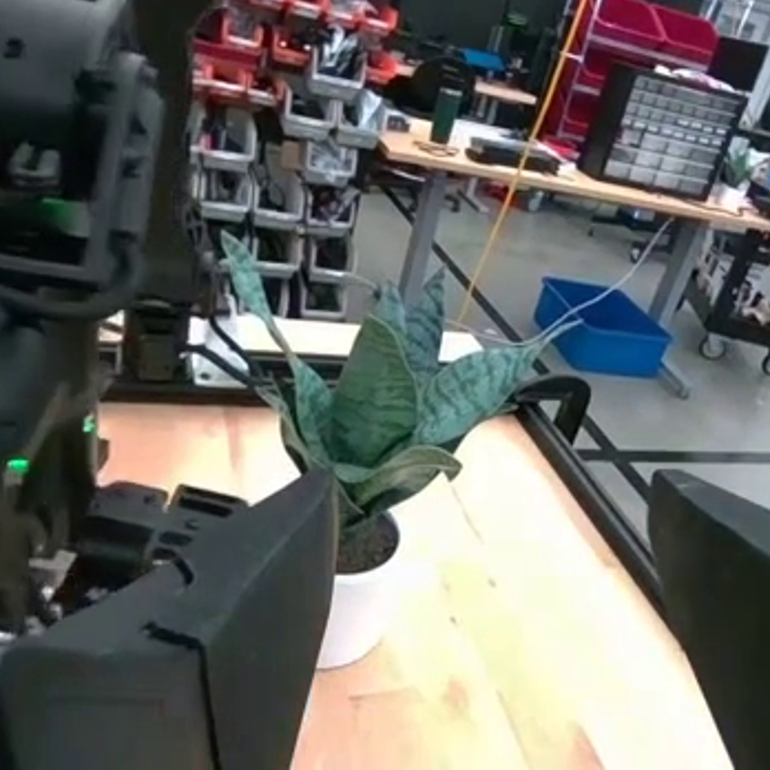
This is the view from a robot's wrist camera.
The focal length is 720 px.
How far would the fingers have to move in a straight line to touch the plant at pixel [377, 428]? 259 mm.
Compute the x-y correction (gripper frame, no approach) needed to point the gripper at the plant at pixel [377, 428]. Left 34 mm; down 98 mm.
